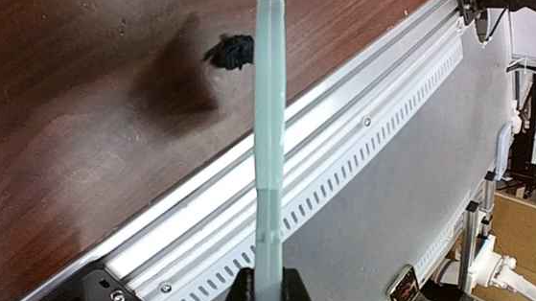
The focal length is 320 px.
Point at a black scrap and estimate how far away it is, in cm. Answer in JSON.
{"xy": [232, 51], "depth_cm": 24.8}
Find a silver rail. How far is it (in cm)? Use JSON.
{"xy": [333, 125], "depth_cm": 33.3}
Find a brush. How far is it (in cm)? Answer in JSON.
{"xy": [268, 116], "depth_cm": 10.0}
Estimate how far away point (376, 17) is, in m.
0.344
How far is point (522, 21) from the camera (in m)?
0.601
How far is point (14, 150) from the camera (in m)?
0.179
